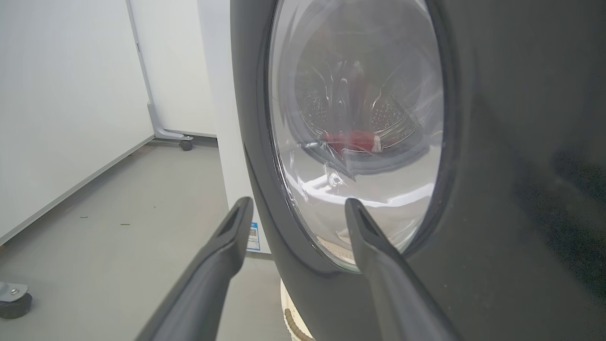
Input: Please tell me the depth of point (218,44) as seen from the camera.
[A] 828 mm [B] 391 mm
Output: B
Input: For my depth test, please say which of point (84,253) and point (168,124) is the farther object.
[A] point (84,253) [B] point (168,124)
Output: B
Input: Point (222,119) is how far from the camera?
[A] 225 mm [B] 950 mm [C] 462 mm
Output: C
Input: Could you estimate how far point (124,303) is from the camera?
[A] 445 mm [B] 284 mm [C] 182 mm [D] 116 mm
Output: A
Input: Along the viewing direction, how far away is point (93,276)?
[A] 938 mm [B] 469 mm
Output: B
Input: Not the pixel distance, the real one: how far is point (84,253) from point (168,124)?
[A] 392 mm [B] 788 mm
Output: B
